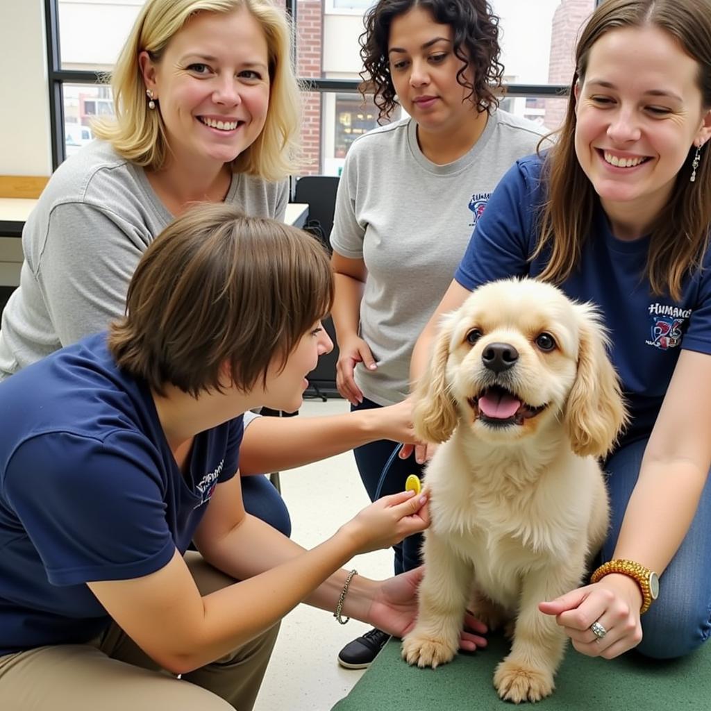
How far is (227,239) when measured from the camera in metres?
1.00

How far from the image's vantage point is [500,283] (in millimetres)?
1113

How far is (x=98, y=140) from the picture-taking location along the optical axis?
5.17 ft

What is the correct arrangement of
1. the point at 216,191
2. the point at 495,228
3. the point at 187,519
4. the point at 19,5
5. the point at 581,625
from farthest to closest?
1. the point at 19,5
2. the point at 216,191
3. the point at 495,228
4. the point at 187,519
5. the point at 581,625

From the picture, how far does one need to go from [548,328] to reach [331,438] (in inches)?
22.4

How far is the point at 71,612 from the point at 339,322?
108 cm

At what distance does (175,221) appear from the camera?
3.47 feet

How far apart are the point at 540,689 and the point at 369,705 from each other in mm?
255

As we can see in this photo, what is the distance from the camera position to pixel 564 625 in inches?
39.4

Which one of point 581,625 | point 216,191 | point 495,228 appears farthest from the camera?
point 216,191

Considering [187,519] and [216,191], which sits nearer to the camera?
[187,519]

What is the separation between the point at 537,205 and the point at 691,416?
470mm

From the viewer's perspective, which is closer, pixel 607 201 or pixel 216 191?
pixel 607 201

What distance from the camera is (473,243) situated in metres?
1.42

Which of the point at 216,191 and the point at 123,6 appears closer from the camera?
the point at 216,191

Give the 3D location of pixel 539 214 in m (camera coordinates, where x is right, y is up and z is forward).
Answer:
(0.34, 0.26, 1.37)

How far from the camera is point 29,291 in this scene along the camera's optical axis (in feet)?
4.97

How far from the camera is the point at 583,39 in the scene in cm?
125

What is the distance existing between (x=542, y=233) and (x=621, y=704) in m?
0.80

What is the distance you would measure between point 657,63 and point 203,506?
101 cm

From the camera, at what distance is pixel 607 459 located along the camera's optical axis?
4.58ft

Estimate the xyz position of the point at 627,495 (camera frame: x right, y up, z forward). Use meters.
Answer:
(0.48, -0.25, 1.30)

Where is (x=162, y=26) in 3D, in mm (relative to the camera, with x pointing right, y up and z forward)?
(-387, 661, 1479)
